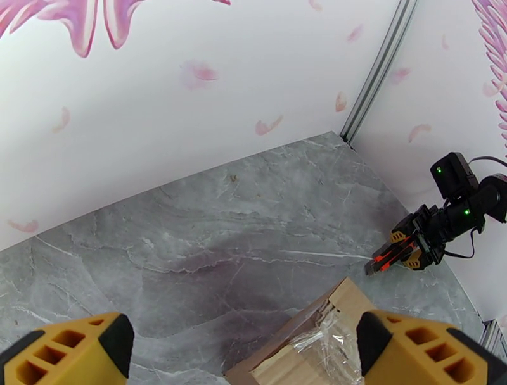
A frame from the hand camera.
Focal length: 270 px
How far is it, along the gripper's heading, from the fingertips to the box at (x=277, y=364)? Don't use digits. thirty-eight millimetres
Looking at the gripper, is the box at (x=277, y=364) off to its left or its right? right
Along the hand's up/down axis, how far is the box at (x=277, y=364) from the gripper's pointing line? Don't use digits. down one hundred nine millimetres
